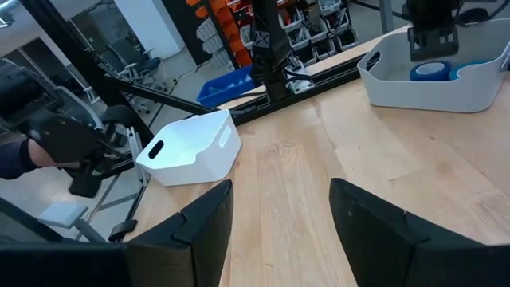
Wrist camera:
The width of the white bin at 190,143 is 21cm.
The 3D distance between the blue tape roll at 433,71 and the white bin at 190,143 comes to 50cm.
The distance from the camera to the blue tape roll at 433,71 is 44cm.
